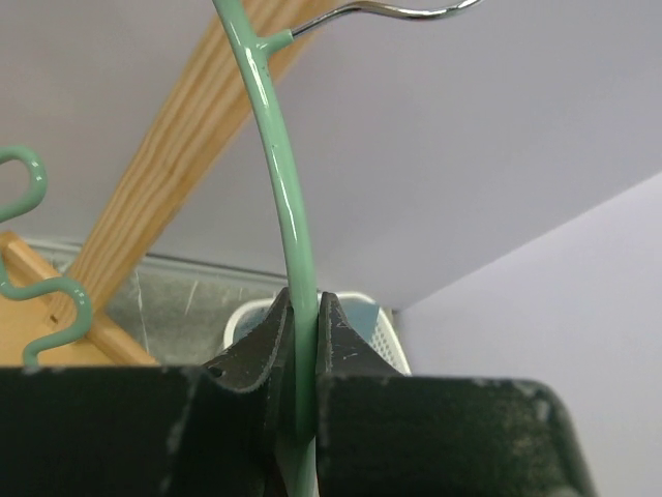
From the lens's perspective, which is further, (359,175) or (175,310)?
(175,310)

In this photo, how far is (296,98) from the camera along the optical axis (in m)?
0.419

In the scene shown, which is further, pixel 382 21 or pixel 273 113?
pixel 382 21

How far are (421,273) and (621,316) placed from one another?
341 mm

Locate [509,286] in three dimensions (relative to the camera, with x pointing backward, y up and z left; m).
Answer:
(-0.794, -0.069, -0.354)

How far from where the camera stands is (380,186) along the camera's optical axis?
1.864ft

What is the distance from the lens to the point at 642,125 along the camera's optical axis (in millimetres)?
538

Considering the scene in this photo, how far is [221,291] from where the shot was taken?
2.193ft

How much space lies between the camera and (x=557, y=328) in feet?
2.348

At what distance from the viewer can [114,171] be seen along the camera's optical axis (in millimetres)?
447

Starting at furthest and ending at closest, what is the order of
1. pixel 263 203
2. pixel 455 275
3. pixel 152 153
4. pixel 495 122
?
pixel 455 275 > pixel 263 203 > pixel 495 122 > pixel 152 153

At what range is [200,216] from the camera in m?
0.565

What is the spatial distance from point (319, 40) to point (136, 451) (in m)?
0.396

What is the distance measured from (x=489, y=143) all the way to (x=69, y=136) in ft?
1.573

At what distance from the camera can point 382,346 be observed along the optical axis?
0.763m

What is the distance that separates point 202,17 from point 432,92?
0.245 metres

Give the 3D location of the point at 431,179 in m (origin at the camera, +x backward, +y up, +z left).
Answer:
(-0.571, 0.101, -0.144)

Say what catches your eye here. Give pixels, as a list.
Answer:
- pale green hanger (288,186)
- metal hook (403,10)
